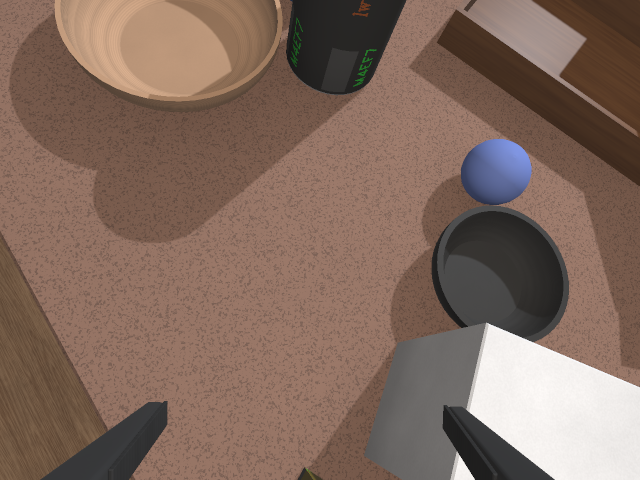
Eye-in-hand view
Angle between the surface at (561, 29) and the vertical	90 degrees
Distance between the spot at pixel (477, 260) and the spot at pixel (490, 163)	6 cm
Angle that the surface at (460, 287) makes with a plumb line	90 degrees
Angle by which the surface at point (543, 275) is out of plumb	26 degrees
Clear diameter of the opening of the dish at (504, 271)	8 cm
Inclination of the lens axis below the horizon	69 degrees
